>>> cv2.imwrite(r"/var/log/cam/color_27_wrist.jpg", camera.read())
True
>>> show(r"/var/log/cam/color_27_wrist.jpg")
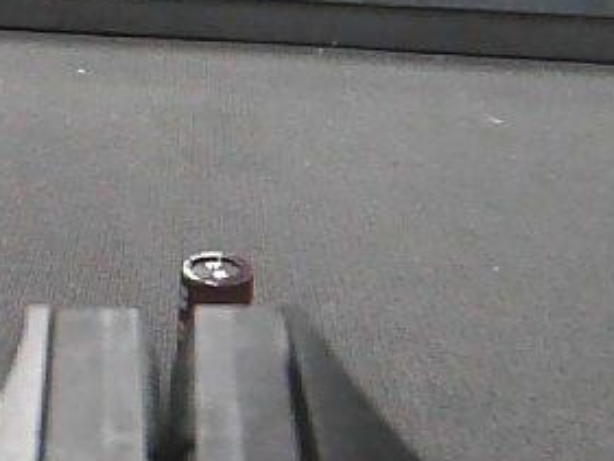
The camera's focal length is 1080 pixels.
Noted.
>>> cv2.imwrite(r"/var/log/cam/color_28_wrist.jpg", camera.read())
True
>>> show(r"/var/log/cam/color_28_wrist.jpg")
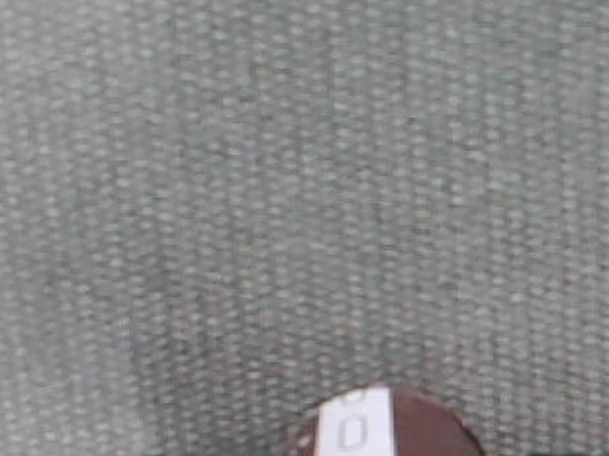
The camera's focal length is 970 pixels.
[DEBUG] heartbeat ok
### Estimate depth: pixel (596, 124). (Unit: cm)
13

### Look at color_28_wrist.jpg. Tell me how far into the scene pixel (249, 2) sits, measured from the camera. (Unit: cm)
13

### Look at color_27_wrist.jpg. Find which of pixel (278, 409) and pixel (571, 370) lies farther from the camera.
pixel (571, 370)

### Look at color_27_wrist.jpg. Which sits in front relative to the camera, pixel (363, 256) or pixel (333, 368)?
pixel (333, 368)

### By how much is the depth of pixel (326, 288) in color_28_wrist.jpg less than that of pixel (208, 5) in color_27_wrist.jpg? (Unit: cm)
74

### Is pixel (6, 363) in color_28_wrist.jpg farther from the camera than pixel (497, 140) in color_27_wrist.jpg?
no

